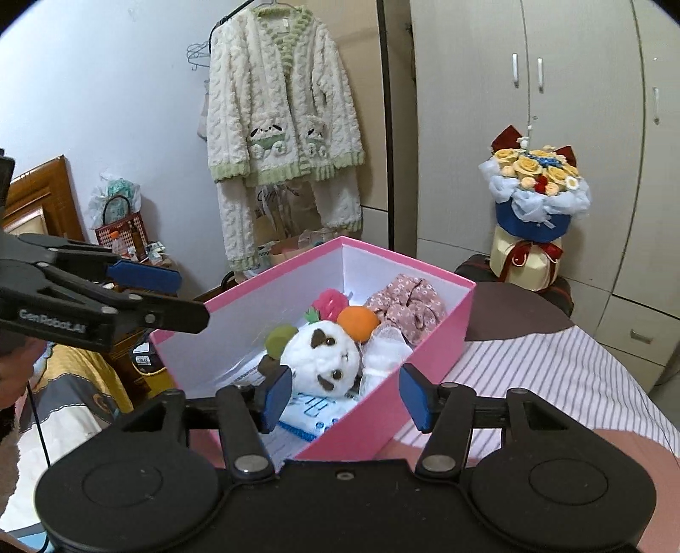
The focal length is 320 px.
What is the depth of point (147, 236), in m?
1.22
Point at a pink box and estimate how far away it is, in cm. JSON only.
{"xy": [204, 361], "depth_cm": 33.6}
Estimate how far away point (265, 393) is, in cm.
9.9
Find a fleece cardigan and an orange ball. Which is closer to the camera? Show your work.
Fleece cardigan: at (281, 114), depth ≈ 86.9 cm
Orange ball: at (357, 321), depth ≈ 33.1 cm
Comparison: 33.1 < 86.9
Closer: orange ball
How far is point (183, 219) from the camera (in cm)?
138.7
